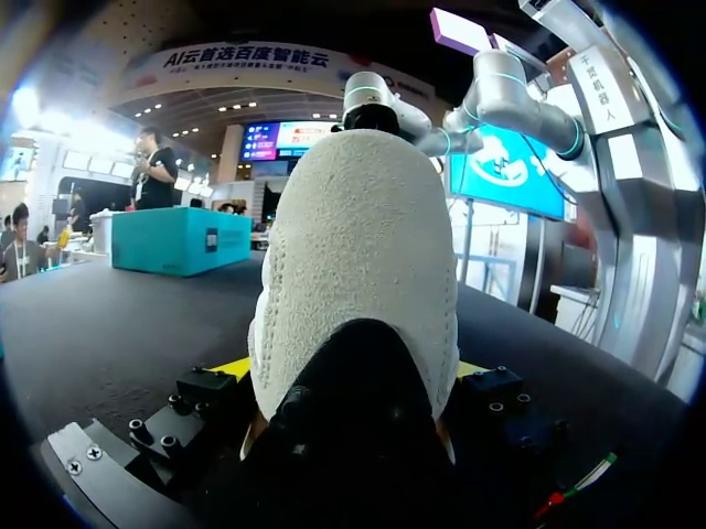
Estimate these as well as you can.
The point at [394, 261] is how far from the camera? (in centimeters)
6.0 centimeters
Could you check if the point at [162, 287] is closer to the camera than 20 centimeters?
No
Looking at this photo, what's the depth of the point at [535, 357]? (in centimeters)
17.2 centimeters
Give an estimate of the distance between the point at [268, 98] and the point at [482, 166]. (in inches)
282.5 inches
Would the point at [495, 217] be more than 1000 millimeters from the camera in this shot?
Yes
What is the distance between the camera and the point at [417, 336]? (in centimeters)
6.0 centimeters
